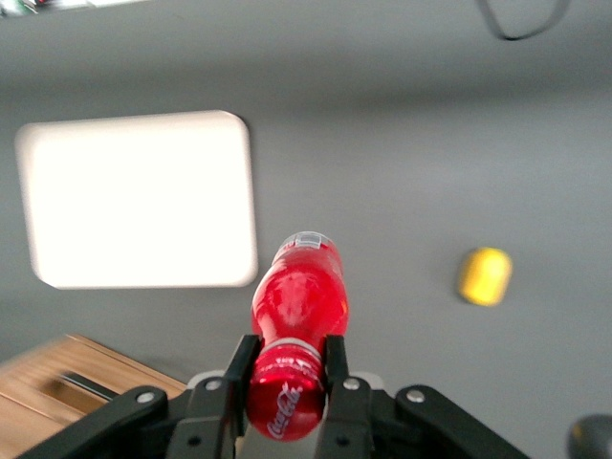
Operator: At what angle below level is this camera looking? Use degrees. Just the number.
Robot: 80
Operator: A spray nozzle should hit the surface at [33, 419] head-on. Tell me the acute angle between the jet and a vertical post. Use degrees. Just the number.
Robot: 81
